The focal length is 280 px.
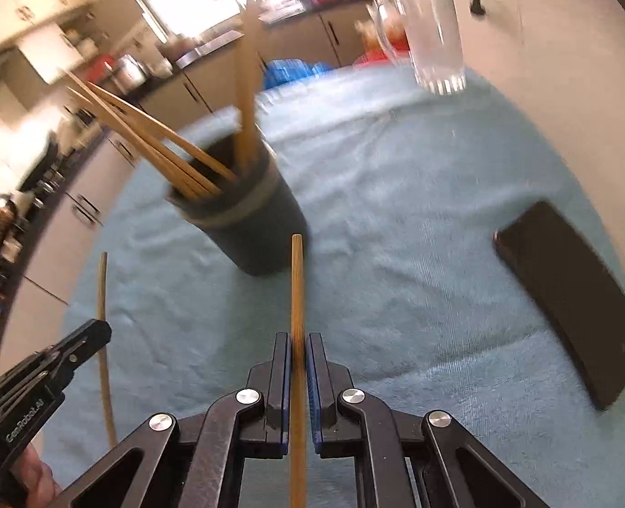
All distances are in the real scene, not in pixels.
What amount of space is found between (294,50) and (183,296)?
131.3cm

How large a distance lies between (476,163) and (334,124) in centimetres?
18.6

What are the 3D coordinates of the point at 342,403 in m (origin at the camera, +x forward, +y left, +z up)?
(0.073, -0.009, -0.043)

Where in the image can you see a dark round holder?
(249, 222)

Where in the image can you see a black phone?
(572,300)

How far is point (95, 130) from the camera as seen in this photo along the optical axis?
102.8cm

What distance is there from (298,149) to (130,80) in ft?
5.010

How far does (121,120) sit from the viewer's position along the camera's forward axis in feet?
0.523

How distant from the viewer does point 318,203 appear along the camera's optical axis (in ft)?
0.870

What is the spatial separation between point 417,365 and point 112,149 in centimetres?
147.8

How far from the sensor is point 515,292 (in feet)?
0.523

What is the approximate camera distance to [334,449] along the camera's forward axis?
0.205 ft

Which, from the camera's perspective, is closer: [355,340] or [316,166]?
[355,340]

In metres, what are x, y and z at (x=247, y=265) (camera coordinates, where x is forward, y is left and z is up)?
(0.223, 0.053, -0.009)

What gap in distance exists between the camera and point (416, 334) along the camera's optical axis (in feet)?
0.560

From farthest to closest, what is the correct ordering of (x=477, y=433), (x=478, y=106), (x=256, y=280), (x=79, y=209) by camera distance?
(x=79, y=209) > (x=478, y=106) > (x=256, y=280) > (x=477, y=433)

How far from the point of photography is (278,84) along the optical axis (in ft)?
2.512

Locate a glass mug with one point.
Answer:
(436, 22)

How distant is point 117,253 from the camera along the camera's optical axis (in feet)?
1.160

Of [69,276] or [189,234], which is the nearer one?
[189,234]
